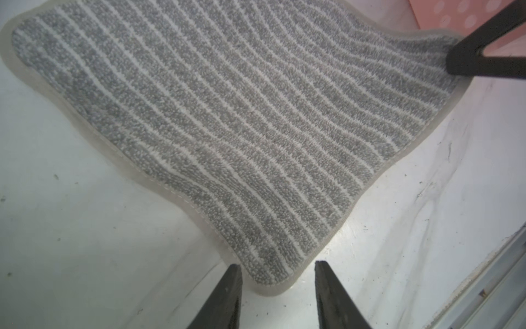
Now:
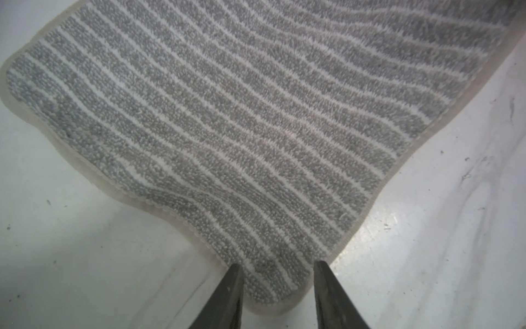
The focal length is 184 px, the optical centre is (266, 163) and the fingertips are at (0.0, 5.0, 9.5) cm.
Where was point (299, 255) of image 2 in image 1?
[296, 244]
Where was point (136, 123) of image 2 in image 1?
[156, 110]
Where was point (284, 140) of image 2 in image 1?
[292, 148]
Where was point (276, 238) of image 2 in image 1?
[277, 229]
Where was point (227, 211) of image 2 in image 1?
[237, 203]
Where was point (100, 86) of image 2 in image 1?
[121, 69]
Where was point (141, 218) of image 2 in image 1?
[157, 201]
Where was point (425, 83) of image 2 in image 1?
[397, 121]
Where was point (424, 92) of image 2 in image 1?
[396, 128]
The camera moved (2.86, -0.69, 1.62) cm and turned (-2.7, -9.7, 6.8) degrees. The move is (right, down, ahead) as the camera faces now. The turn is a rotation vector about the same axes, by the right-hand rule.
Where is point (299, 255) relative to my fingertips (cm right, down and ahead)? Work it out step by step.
In image 1: (296, 244)
Lens distortion: small
With the camera's turn undone = (296, 244) rotated by (2.7, 9.7, -6.8) degrees = (338, 231)
Parallax in x = 338 - 299 = 39 px
Pixels from centre = 338 - 266 = 72 px
Depth = (focal length × move right - pixels from centre × move ahead) / parallax = (184 × 2.86 - 72 × 1.62) / 39 = (526.24 - 116.64) / 39 = 409.6 / 39 = 10.5 cm
Right of the camera ≈ 1.9 cm
Down from the camera ≈ 4.9 cm
From the fingertips = (right, down, depth) - fingertips = (1.9, 4.9, 10.5) - (0.0, 5.0, 9.5) = (1.9, -0.1, 1.0) cm
If I closed now, would that point be between the fingertips? maybe
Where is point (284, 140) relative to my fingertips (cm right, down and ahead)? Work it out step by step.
In image 1: (292, 148)
Lens distortion: small
With the camera's turn undone = (292, 148) rotated by (2.7, 9.7, -6.8) degrees = (322, 133)
Parallax in x = 322 - 284 = 38 px
Pixels from centre = 322 - 266 = 56 px
Depth = (focal length × move right - pixels from centre × move ahead) / parallax = (184 × 2.86 - 56 × 1.62) / 38 = (526.24 - 90.72) / 38 = 435.52 / 38 = 11.5 cm
Right of the camera = (x - centre x) × depth / focal length = (284 - 266) × 11.5 / 184 = 1.1 cm
Down from the camera = (y - centre y) × depth / focal length = (140 - 163) × 11.5 / 184 = -1.4 cm
From the fingertips = (right, down, depth) - fingertips = (1.1, -1.4, 11.5) - (0.0, 5.0, 9.5) = (1.1, -6.4, 2.0) cm
If I closed now, would that point be between the fingertips? no
